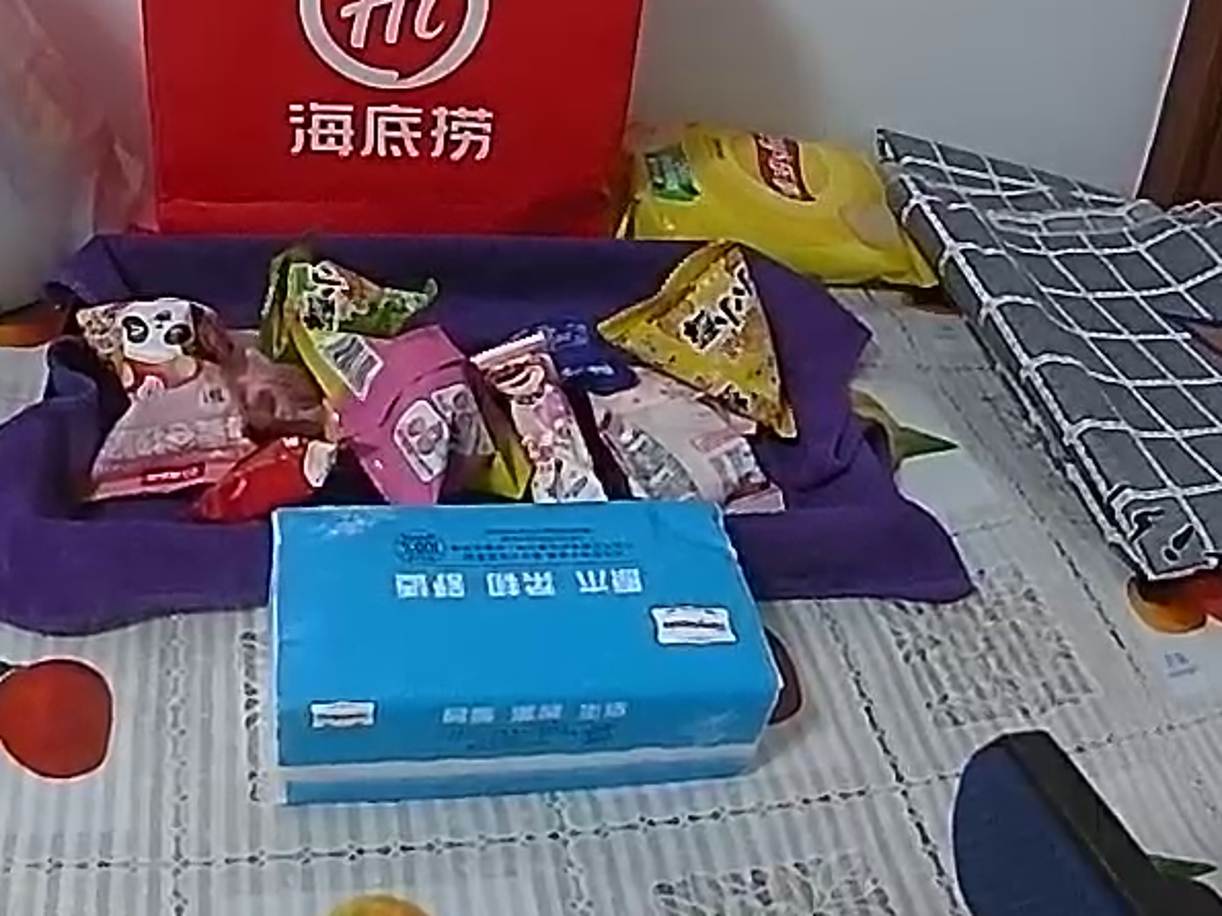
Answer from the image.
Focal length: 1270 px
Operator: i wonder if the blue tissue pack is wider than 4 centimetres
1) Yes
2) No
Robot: 1) Yes
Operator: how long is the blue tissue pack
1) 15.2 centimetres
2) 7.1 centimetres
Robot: 1) 15.2 centimetres
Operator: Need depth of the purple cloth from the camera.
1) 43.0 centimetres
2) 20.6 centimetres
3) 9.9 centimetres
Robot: 1) 43.0 centimetres
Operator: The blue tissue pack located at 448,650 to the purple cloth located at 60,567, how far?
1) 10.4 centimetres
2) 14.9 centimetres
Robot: 2) 14.9 centimetres
